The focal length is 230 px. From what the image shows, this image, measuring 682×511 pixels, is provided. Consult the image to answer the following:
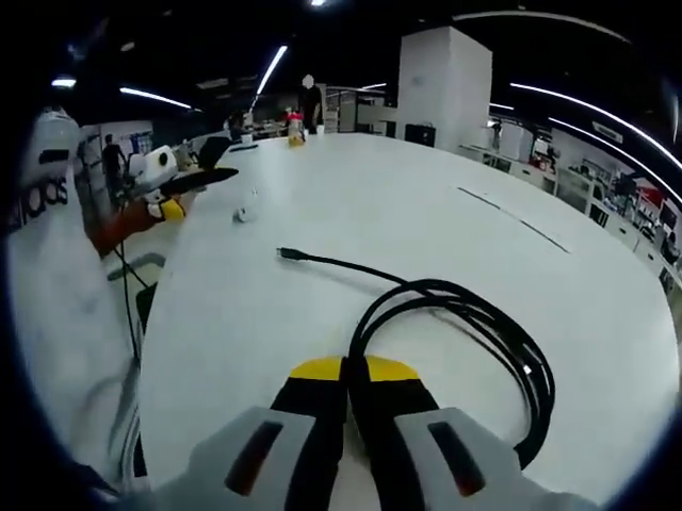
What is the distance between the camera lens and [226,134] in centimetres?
180.4

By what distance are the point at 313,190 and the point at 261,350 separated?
341 mm

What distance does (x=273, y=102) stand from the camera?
16.688 ft

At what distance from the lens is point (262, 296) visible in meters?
0.184

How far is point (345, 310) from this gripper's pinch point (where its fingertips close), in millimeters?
54

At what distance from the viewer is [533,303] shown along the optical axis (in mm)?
179

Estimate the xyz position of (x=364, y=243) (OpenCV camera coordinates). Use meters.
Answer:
(0.014, -0.019, 0.261)

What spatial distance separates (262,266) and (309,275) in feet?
0.174

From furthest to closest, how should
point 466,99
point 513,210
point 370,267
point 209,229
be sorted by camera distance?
1. point 466,99
2. point 513,210
3. point 209,229
4. point 370,267

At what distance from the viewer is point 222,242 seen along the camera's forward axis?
0.256m

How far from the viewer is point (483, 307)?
0.166m

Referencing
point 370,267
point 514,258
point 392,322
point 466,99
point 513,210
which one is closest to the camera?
point 392,322

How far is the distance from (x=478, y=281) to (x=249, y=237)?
274 millimetres

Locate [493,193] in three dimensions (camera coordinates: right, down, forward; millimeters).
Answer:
(378, -179, 498)

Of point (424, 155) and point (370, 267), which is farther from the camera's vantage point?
point (424, 155)

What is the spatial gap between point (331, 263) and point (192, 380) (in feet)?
0.540

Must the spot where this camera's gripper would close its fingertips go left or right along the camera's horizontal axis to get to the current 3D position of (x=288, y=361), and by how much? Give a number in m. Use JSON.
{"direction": "left", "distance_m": 0.055}

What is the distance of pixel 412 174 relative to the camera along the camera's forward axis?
1.861 ft

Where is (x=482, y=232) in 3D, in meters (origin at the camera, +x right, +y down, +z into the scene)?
(0.198, -0.042, 0.302)

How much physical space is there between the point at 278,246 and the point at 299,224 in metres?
0.059

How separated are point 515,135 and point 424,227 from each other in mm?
2579

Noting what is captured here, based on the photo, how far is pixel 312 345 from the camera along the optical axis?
0.487 feet

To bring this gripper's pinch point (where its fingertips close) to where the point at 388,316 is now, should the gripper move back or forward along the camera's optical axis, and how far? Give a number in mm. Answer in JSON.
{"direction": "forward", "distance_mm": 35}

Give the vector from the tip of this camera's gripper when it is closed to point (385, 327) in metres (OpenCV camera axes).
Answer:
(0.013, -0.004, 0.036)

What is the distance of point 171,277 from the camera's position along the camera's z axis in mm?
194

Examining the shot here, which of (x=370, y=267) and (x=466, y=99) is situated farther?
(x=466, y=99)

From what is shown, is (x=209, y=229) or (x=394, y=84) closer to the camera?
(x=209, y=229)
